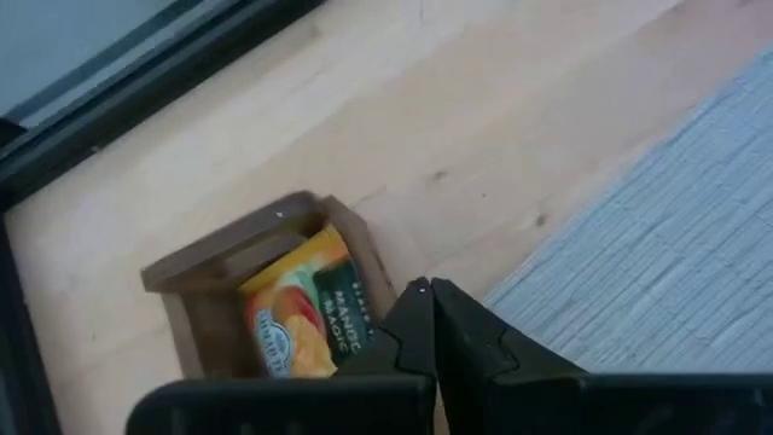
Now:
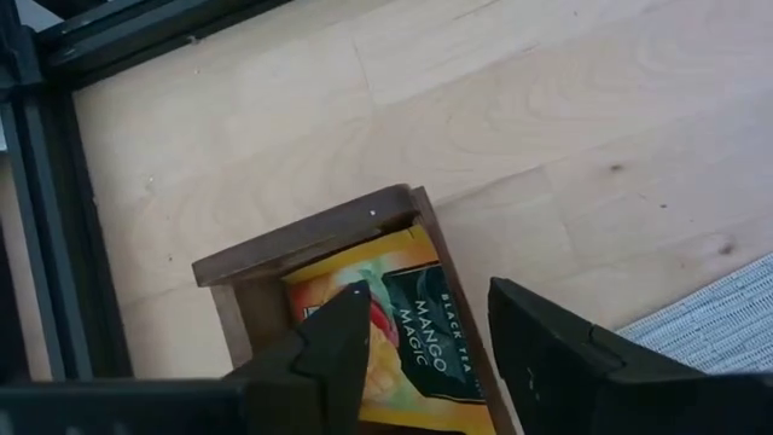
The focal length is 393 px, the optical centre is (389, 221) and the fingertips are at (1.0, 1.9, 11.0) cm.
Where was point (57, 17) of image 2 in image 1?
out of view
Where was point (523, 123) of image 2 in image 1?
[362, 154]
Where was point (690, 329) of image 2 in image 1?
[528, 294]
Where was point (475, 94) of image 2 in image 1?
[322, 140]
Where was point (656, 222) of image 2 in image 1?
[481, 210]
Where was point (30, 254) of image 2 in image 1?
out of view
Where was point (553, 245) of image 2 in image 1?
[405, 249]
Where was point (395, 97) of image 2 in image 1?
[262, 156]
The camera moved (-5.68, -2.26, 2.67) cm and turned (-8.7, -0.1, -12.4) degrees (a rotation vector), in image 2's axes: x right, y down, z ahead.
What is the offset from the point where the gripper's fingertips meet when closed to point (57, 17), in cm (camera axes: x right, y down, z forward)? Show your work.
In image 1: out of view, so can't triangulate
Estimated depth ~ 17.9 cm
Right of the camera ~ -15.3 cm
Down from the camera ~ -9.4 cm
From the fingertips = (right, down, depth) - fingertips = (-15.3, -9.4, 17.9) - (1.0, 1.9, 11.0) = (-16.3, -11.3, 6.9) cm
Between the fingers? no
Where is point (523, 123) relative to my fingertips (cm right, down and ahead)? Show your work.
In image 1: (362, 154)
Lens distortion: small
With the camera's turn undone = (362, 154) rotated by (8.7, 0.1, 12.4) degrees = (384, 87)
Parallax in x = 384 - 523 = -139 px
Pixels from centre = 384 - 389 = -5 px
Depth = (focal length * move right - pixels from centre * move ahead) / parallax = (393 * (-5.68) - (-5) * 2.67) / (-139) = (-2232.24 - (-13.35)) / (-139) = -2218.89 / (-139) = 16.0 cm
Right of the camera = (x - centre x) * depth / focal length = (523 - 389) * 16.0 / 393 = 5.5 cm
Down from the camera = (y - centre y) * depth / focal length = (123 - 221) * 16.0 / 393 = -4.0 cm
From the fingertips = (right, down, depth) - fingertips = (5.5, -4.0, 16.0) - (1.0, 1.9, 11.0) = (4.5, -5.9, 5.0) cm
Between the fingers? no
